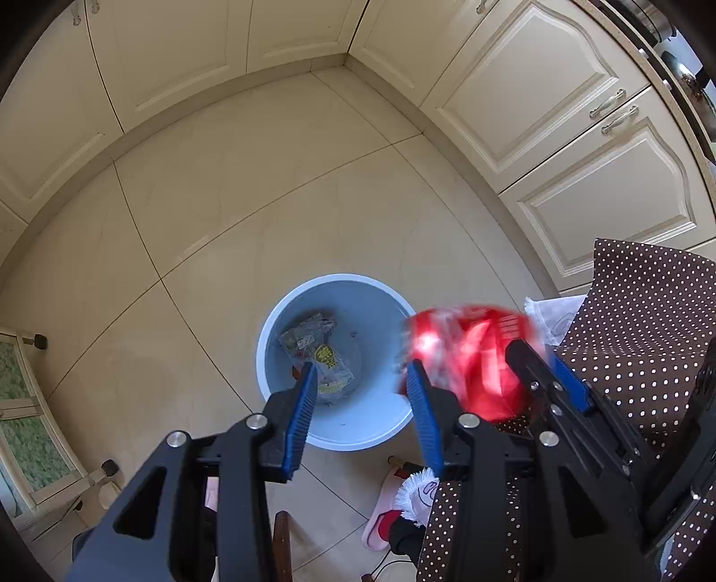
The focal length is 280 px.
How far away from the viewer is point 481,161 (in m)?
0.75

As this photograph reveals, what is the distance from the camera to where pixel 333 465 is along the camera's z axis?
0.55 metres

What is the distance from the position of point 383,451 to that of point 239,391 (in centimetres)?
36.5

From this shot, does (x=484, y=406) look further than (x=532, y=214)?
No

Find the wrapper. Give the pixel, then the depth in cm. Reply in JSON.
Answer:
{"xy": [322, 357], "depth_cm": 55.8}

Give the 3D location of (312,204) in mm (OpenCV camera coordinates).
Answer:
(-123, -242, 675)

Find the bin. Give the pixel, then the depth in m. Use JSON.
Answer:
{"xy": [384, 429], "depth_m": 0.362}

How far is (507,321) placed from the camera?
149 millimetres

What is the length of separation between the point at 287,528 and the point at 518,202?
1.10m

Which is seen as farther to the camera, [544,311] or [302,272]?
[302,272]

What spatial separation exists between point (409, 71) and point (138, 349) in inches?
44.50

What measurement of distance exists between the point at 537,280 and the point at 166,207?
47.84 inches

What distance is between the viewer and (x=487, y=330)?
145 mm

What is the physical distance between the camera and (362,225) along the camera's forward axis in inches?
27.75

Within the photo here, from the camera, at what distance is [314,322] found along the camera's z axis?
0.50 metres

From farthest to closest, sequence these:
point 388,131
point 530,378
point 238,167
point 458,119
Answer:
point 388,131
point 458,119
point 238,167
point 530,378

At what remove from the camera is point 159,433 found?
44.5 cm

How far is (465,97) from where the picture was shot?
62.6 cm

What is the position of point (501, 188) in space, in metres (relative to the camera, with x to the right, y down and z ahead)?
(0.459, -0.356, 0.757)
